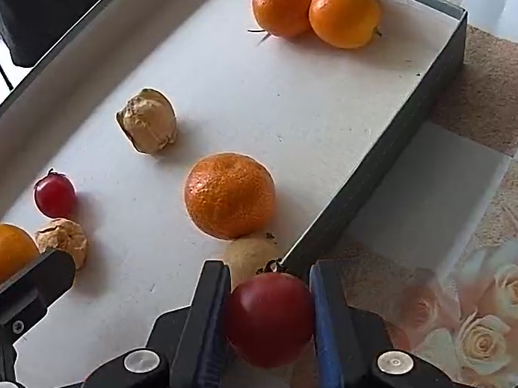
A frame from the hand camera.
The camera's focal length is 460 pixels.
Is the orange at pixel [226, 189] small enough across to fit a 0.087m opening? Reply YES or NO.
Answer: YES.
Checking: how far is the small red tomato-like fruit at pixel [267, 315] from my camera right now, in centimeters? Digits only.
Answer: 10.1
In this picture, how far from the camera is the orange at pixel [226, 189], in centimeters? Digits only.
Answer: 17.8
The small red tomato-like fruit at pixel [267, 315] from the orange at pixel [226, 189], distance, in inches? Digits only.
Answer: 3.2
